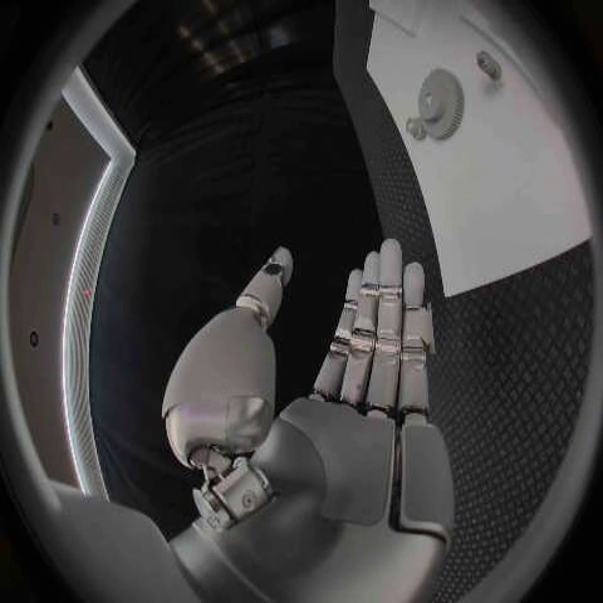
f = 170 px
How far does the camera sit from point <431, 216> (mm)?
150 mm.
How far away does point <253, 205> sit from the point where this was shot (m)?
0.641 m.
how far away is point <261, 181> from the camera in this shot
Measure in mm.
668 mm.
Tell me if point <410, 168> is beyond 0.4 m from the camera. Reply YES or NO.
NO.
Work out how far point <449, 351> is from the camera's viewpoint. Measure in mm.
146 mm.
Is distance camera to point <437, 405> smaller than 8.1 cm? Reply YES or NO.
NO.
